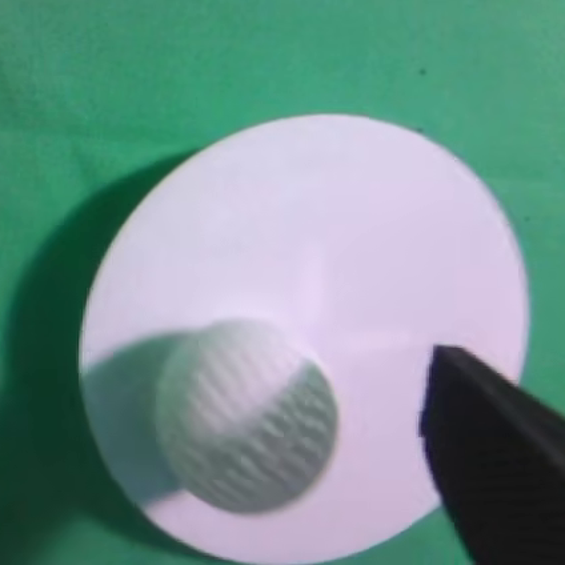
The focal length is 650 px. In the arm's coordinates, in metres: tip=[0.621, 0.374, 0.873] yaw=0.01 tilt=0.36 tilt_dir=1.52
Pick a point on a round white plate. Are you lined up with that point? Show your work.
Round white plate: at (359, 232)
Going straight down, the gripper lands at: (205, 346)
Offset right in the image ~ 0.039 m
Offset up in the image ~ 0.029 m
Image right, in the arm's axes = (cos(yaw), sin(yaw)) = (cos(0.01), sin(0.01)) = (1.000, 0.010)
Image up, in the arm's axes = (-sin(yaw), cos(yaw)) = (-0.010, 1.000)
Move = offset right * image right + offset up * image up = 0.039 * (1.000, 0.010) + 0.029 * (-0.010, 1.000) = (0.039, 0.029) m
New position = tip + move = (0.621, 0.374) + (0.039, 0.029) = (0.660, 0.403) m
Length of the move = sqrt(0.039**2 + 0.029**2) = 0.049 m
Lined up (within 0.02 m)? 0.049 >= 0.02, so no
